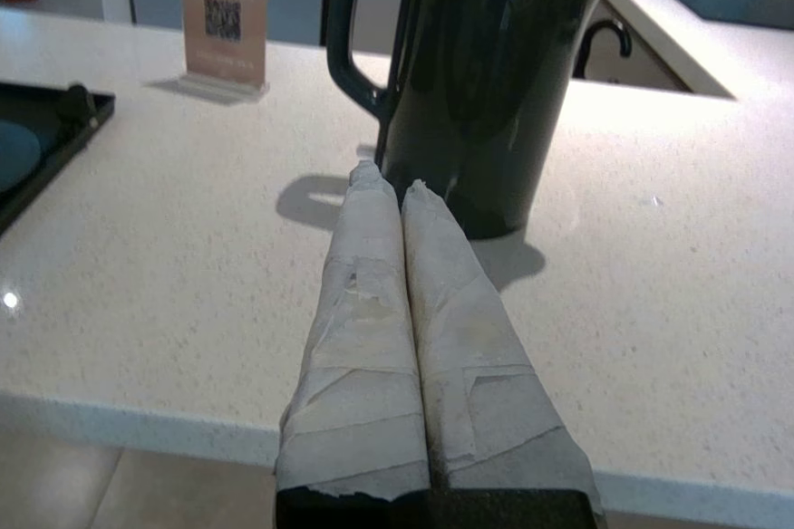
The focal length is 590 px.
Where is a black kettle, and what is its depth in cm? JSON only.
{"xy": [483, 71], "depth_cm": 40.3}
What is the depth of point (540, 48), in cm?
39.3
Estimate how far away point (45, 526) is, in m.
1.082
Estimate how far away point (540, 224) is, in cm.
51.0
